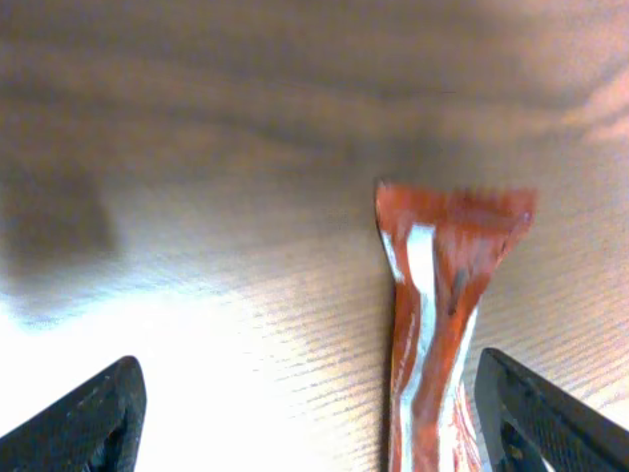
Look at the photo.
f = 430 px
At what distance from the camera does the surface at (x=213, y=345) appear (cm)?
The depth at the surface at (x=213, y=345) is 14.1 centimeters.
Using depth, how far is the surface at (x=161, y=275) from the surface at (x=277, y=220) (cm)?
The distance separating the surface at (x=161, y=275) and the surface at (x=277, y=220) is roughly 4.1 centimeters.
the depth at the surface at (x=509, y=404) (cm)?
The surface at (x=509, y=404) appears at a camera distance of 7.9 centimeters.
Give the depth of the surface at (x=234, y=396) relative to the camera. Answer in cm.
The distance between the lens and the surface at (x=234, y=396) is 14.8 centimeters.
